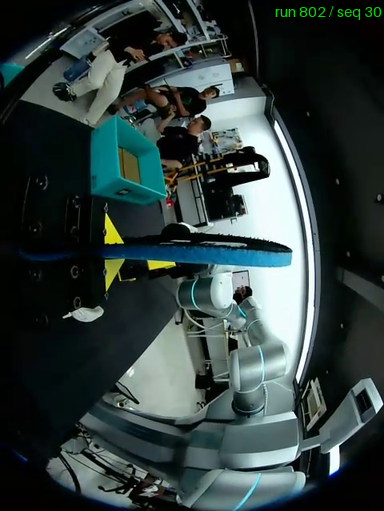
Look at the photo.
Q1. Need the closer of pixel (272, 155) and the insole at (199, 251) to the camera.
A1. Between pixel (272, 155) and the insole at (199, 251), the one more in the foreground is the insole at (199, 251).

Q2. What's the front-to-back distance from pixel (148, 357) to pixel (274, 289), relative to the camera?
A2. The front-to-back separation from pixel (148, 357) back to pixel (274, 289) is 4.1 ft.

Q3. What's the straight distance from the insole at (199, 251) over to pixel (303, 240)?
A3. The actual distance between the insole at (199, 251) and pixel (303, 240) is close to 11.6 ft.

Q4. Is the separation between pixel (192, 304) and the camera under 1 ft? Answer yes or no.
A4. no

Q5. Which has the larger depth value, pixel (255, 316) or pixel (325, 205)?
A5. Of the pair pixel (255, 316) and pixel (325, 205), the one farther out is pixel (325, 205).

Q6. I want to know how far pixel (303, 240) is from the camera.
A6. The distance between the lens and pixel (303, 240) is 9.0 ft.

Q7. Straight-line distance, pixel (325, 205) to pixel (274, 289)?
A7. The distance of pixel (325, 205) from pixel (274, 289) is about 6.3 ft.

